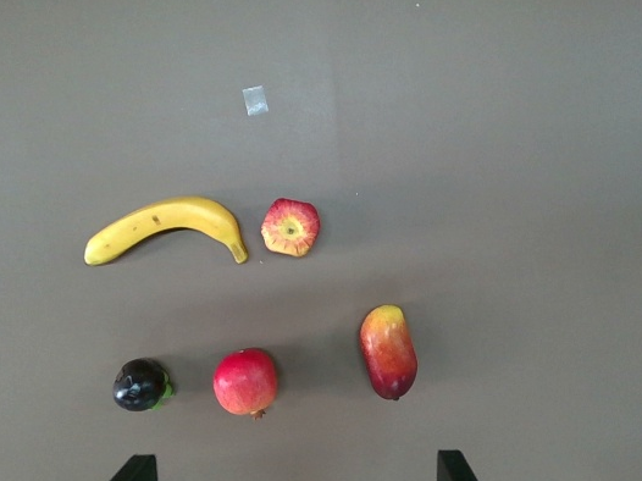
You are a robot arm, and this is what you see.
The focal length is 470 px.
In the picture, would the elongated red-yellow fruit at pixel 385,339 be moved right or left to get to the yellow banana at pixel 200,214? left
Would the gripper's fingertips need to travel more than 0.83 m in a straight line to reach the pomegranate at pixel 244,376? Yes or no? No.
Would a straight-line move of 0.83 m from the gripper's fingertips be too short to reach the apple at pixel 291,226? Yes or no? No.
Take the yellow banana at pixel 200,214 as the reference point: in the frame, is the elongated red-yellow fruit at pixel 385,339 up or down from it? down
